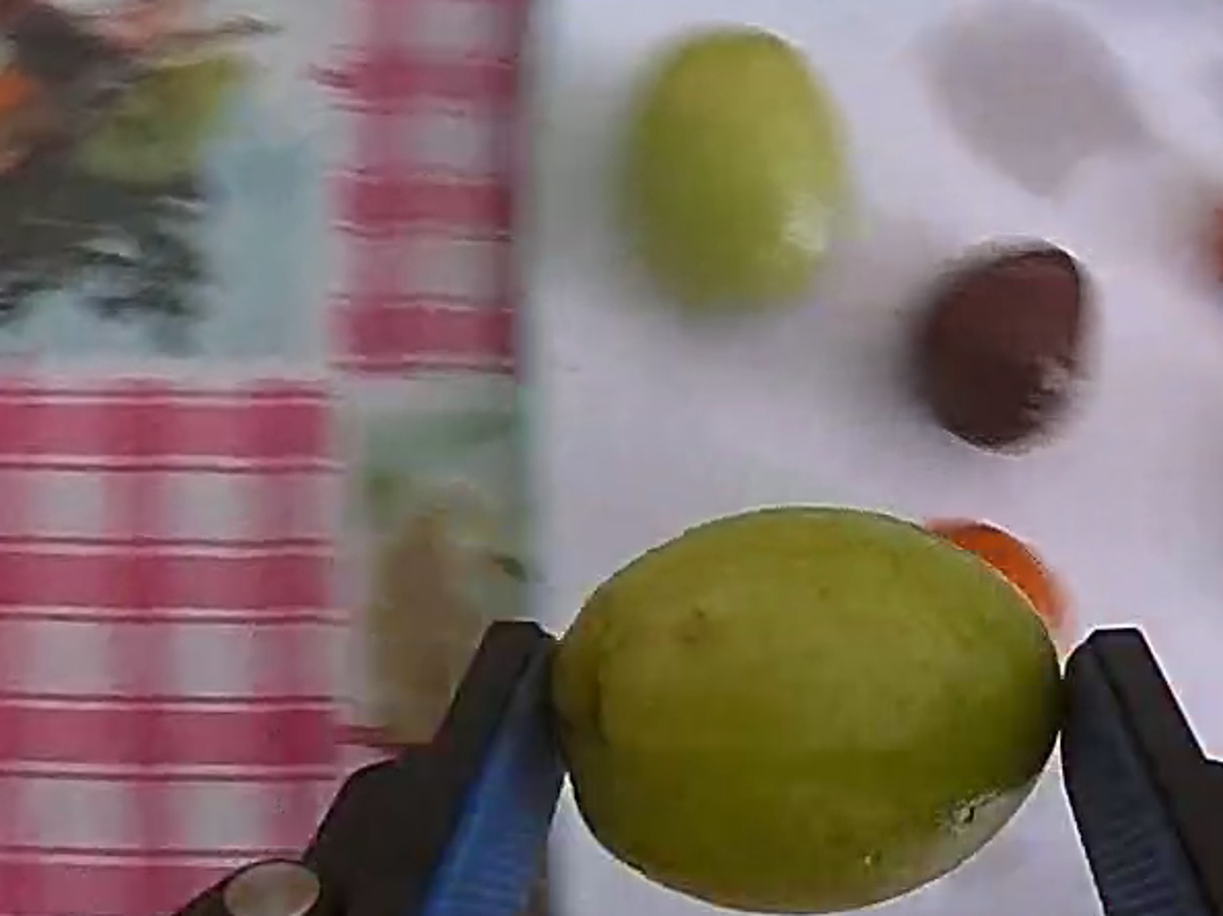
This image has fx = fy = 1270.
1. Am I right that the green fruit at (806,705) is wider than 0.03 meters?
yes
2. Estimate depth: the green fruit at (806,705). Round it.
The distance between the lens and the green fruit at (806,705) is 10 centimeters.
